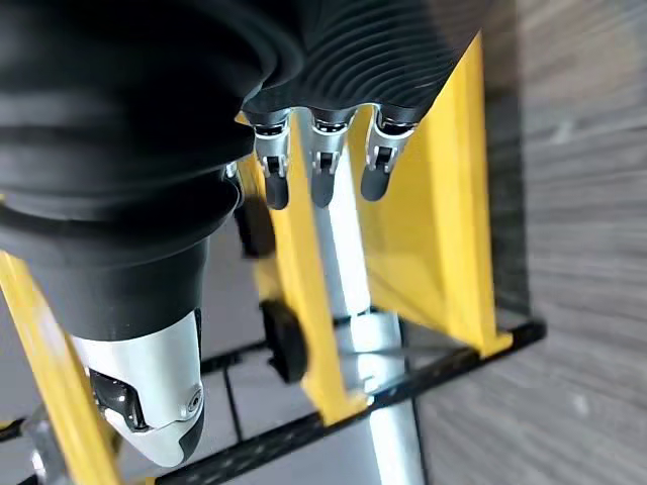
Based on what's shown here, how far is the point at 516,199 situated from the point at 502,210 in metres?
0.04

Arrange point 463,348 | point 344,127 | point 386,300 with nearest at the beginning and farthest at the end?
point 344,127 < point 463,348 < point 386,300

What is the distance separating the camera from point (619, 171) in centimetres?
53.1

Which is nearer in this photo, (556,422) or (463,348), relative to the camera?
(463,348)

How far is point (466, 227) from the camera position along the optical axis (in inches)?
24.03

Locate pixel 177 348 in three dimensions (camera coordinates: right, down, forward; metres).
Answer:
(-0.032, 0.022, 0.079)

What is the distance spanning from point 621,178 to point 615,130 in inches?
3.11

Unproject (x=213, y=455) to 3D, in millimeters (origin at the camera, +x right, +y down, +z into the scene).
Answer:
(-148, 307, 498)

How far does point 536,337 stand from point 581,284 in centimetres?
14.8

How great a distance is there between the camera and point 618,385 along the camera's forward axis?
1.980ft

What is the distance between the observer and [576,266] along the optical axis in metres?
0.63

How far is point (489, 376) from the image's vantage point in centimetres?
89.9

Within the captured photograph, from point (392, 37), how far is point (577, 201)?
717 millimetres

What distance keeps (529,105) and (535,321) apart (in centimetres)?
46.7

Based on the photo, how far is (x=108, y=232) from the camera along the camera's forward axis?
0.06 metres

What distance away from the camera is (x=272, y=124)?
0.14 m

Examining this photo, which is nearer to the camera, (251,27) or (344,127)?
(251,27)

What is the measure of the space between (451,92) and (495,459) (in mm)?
1024

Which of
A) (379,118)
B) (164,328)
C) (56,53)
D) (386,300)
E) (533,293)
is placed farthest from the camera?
(386,300)

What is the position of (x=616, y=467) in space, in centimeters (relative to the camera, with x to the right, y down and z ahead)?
(62.7, 42.7, 63.6)

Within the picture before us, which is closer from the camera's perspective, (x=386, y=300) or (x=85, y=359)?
(x=85, y=359)

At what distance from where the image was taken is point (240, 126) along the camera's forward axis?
61 mm

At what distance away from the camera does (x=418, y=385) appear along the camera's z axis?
59.3 cm
